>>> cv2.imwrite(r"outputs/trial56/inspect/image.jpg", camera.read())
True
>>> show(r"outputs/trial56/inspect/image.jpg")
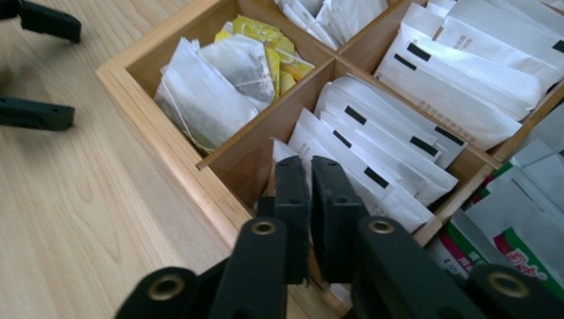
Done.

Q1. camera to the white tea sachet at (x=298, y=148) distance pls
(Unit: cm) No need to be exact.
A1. 13 centimeters.

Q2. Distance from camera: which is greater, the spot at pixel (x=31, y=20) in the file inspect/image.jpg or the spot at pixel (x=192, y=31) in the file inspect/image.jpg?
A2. The spot at pixel (x=31, y=20) in the file inspect/image.jpg.

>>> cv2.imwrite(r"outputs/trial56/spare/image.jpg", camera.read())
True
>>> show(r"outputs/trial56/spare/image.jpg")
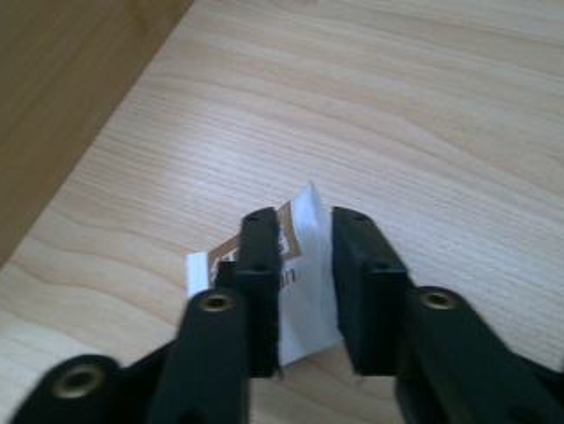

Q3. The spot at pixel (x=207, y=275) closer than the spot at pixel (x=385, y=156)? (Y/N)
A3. Y.

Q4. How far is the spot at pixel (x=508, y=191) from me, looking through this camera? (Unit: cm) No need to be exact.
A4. 15 centimeters.

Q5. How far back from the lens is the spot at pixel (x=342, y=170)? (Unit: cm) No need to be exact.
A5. 16 centimeters.

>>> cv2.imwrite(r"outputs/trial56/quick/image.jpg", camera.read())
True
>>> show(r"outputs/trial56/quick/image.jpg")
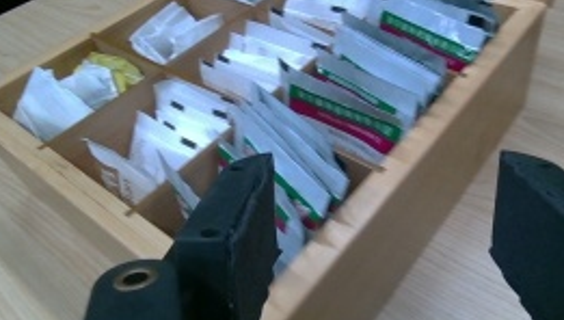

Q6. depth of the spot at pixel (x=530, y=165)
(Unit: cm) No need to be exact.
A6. 9 centimeters.

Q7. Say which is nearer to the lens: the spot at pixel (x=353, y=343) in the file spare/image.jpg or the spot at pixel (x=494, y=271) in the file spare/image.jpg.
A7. The spot at pixel (x=353, y=343) in the file spare/image.jpg.

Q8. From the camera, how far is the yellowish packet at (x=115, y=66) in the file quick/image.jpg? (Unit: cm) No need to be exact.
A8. 28 centimeters.

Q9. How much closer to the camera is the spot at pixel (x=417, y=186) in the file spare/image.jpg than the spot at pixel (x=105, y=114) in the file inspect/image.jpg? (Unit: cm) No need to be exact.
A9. 7 centimeters.

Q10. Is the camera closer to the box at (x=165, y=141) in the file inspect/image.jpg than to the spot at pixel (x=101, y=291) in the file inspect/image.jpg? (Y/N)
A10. Y.

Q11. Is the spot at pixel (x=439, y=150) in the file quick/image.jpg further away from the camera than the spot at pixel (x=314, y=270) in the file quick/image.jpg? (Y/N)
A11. Y.

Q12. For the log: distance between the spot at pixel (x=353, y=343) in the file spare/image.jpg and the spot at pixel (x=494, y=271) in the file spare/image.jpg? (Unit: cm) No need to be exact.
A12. 9 centimeters.

